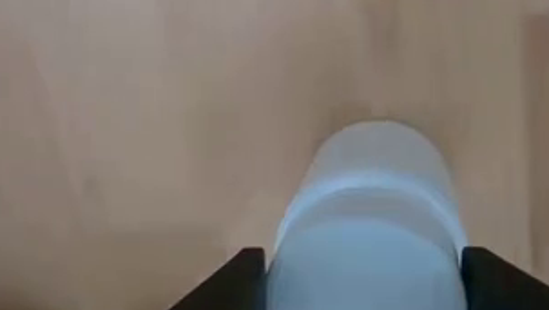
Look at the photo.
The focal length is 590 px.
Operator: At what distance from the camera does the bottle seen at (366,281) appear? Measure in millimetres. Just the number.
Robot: 91
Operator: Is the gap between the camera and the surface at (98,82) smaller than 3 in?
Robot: no
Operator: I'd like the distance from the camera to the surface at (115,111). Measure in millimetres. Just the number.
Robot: 171
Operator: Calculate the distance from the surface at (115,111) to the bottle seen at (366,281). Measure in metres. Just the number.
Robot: 0.105
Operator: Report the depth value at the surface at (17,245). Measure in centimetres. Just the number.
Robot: 19.1
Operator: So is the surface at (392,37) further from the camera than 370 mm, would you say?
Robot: no
